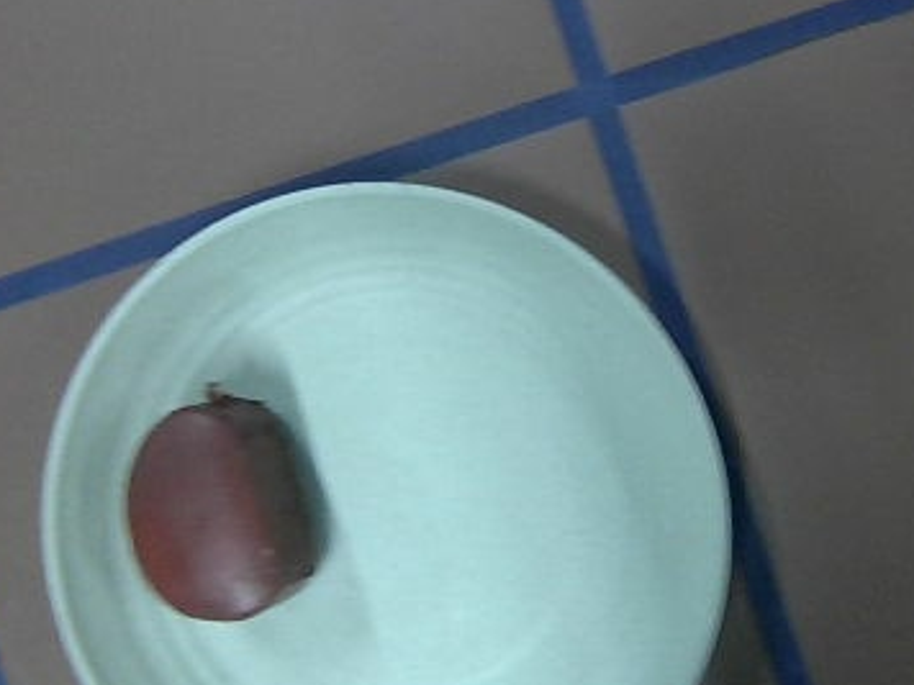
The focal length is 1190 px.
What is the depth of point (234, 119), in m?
0.37
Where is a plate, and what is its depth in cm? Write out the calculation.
Pixel: (507, 617)
Opposite edges: (51, 438), (720, 611)
Size in pixels = √((720 − 51)² + (611 − 438)²) = 691 px
Real size ≈ 20.8 cm
Depth = focal length × real size ÷ size in pixels = 1190 × 20.8 ÷ 691 = 35.8 cm
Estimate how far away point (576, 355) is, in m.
0.36
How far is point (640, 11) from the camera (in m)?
0.36
